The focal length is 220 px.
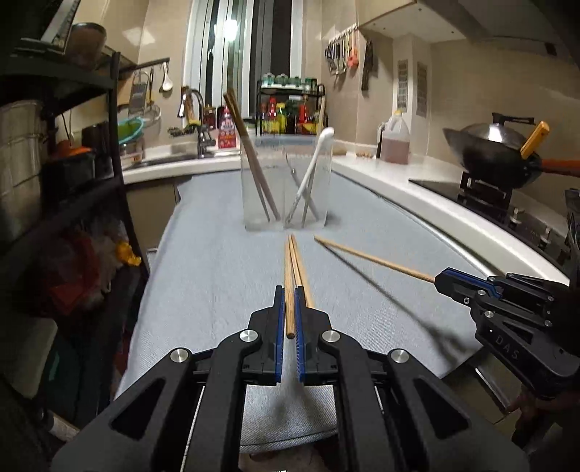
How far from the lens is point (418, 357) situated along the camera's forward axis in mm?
155

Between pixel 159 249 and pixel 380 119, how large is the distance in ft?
3.570

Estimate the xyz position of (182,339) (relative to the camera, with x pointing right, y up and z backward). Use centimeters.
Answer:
(-9.8, -9.4, -17.0)

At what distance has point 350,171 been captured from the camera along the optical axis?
0.667 meters

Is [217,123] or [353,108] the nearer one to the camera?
[353,108]

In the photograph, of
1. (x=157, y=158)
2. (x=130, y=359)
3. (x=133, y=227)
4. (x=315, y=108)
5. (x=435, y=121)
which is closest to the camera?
(x=130, y=359)

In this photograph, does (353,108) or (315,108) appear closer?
(353,108)

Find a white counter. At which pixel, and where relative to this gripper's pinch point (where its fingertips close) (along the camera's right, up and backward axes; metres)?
(453, 214), offset (0.301, 0.075, -0.200)

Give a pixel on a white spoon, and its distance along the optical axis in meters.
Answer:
[314,163], 0.350 meters

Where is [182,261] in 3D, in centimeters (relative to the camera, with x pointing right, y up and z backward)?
(-15.1, -3.4, -28.3)

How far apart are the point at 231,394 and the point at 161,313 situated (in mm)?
192

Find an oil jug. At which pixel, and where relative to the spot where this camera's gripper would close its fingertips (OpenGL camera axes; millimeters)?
[395, 140], offset (454, 451, -696)

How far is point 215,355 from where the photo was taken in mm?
65

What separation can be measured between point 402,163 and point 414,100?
34.2 cm

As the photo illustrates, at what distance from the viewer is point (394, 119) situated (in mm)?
815

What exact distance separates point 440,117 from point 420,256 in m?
0.941

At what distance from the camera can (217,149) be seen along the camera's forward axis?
3.806ft

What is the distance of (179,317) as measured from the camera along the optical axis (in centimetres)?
19.4

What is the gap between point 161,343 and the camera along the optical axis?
162 mm

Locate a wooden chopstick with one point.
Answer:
(289, 269)

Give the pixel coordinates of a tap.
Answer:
[202,145]

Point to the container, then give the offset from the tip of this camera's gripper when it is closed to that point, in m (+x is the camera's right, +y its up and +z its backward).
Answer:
(286,185), offset (-0.006, 0.117, -0.226)

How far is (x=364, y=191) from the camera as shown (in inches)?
23.36
